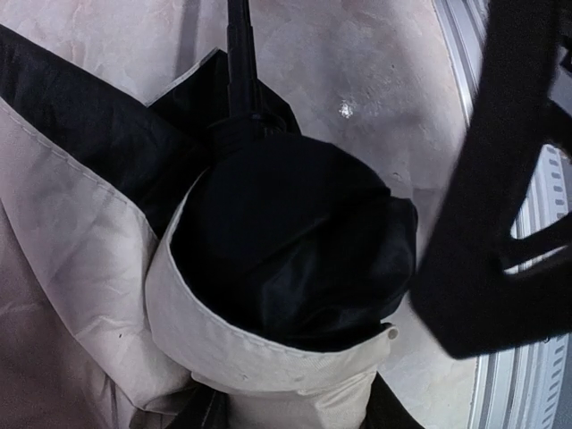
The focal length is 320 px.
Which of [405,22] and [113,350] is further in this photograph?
[405,22]

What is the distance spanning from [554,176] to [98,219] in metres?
0.28

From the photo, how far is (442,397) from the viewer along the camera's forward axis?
0.443 feet

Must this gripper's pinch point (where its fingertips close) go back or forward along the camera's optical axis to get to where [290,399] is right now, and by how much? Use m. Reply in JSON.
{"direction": "back", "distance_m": 0.036}

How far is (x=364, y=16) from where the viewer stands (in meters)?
0.15

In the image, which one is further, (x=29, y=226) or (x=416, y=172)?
(x=416, y=172)

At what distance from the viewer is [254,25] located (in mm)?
129

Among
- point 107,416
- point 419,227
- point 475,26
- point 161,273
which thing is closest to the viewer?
point 161,273

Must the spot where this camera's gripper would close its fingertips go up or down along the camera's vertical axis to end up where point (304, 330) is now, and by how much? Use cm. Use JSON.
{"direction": "up", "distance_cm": 3.0}

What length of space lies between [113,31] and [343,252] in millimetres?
136

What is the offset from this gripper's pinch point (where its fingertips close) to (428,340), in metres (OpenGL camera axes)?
(0.068, -0.011, -0.042)

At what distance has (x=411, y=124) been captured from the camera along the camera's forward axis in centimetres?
14.7

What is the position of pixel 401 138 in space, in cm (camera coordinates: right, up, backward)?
(5.6, 3.7, -14.4)

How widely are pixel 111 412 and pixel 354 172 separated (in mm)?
115

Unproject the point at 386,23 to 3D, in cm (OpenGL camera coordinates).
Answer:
(5.7, 11.0, -15.3)

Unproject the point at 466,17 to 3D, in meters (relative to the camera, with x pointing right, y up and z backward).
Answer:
(0.136, 0.150, -0.179)

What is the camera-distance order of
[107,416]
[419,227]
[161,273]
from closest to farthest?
[161,273], [107,416], [419,227]

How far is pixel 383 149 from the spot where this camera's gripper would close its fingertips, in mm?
103

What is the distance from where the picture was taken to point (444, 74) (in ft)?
0.53

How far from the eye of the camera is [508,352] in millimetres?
153

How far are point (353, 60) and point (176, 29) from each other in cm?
8.6

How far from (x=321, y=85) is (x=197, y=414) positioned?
13.3 centimetres

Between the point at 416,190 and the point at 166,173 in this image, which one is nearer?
the point at 166,173

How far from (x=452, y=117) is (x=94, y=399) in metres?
0.22

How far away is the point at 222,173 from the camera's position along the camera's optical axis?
0.209 feet

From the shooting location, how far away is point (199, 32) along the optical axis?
0.12m

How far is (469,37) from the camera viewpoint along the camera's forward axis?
17.6 cm
